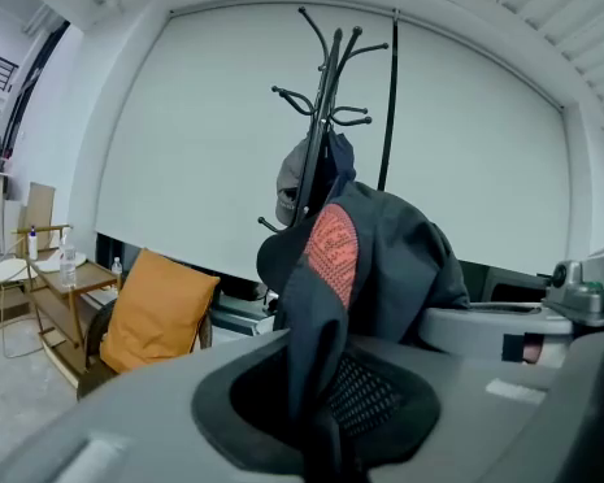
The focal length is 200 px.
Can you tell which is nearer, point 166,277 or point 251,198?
point 166,277

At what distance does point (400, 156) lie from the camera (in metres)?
0.840

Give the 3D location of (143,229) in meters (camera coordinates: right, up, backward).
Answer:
(-0.907, 0.064, -0.953)

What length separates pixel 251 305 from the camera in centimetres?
137.4

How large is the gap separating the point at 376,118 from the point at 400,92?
245mm

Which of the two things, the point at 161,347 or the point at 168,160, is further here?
the point at 168,160

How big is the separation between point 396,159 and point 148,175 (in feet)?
4.413

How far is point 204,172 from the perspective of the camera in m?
0.908

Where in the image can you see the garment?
(340, 294)

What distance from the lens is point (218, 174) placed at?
35.56 inches

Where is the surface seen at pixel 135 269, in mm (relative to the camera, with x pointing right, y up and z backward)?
(-684, -120, -671)

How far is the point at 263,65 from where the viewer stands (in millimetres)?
852

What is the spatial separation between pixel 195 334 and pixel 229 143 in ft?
2.879

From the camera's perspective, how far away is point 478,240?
83.1 cm

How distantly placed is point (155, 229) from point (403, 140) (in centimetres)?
138.9

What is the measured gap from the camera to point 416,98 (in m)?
0.812

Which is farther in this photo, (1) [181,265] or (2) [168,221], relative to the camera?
(2) [168,221]

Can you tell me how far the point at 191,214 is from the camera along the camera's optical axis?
925 millimetres
